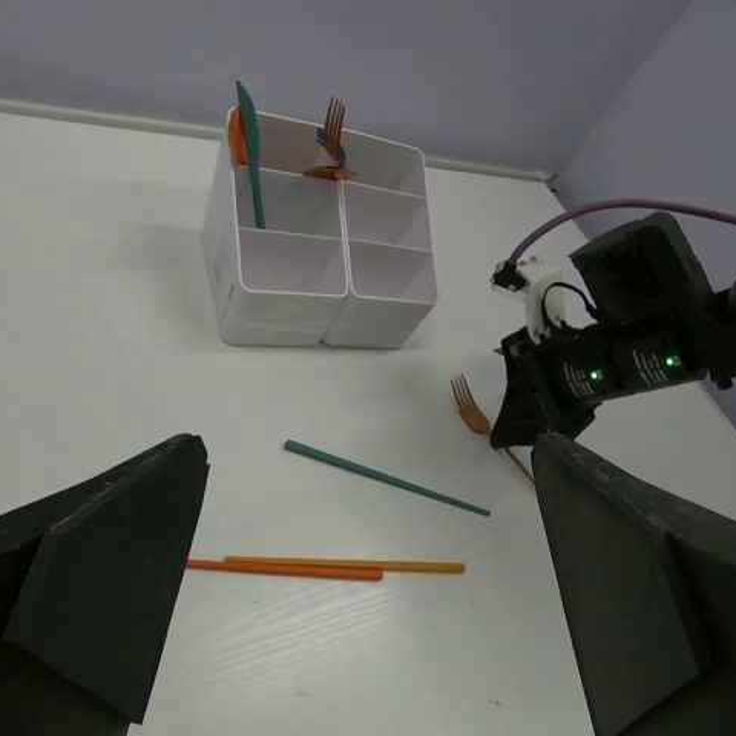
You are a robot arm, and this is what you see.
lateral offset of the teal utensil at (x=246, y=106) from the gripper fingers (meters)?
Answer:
0.107m to the left
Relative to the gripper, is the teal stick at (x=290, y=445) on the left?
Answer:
Yes
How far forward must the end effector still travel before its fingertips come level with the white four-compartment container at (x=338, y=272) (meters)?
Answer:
Approximately 0.319m
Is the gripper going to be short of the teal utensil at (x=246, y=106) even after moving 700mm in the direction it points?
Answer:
No
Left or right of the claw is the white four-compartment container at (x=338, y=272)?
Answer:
Left
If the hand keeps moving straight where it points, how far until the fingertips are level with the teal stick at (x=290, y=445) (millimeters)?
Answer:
Approximately 179mm
